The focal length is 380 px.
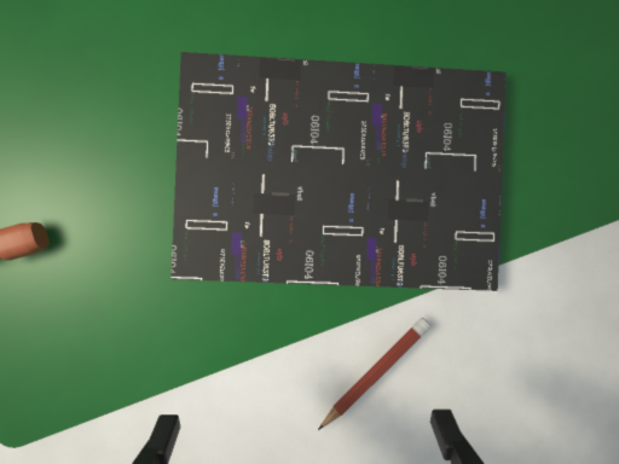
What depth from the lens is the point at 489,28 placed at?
21.6 centimetres

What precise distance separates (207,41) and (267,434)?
0.729 feet

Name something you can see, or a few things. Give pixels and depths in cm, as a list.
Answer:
- pencil [377,370]: 20.6 cm
- plug [22,239]: 19.1 cm
- book [337,173]: 20.3 cm

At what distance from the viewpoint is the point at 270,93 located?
20.1 cm

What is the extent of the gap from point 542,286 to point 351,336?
0.377ft

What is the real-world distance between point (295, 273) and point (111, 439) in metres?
0.137

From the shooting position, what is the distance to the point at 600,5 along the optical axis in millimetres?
219

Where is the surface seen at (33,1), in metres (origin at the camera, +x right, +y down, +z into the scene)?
(-0.151, -0.126, 0.205)

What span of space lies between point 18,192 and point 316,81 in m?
0.173

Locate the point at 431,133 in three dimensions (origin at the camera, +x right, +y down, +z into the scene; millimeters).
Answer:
(66, -54, 205)

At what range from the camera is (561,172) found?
0.714 feet

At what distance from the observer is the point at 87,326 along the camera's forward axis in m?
0.206

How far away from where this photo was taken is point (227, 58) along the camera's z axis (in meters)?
0.200

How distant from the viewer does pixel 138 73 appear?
0.681 feet

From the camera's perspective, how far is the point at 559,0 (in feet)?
0.715
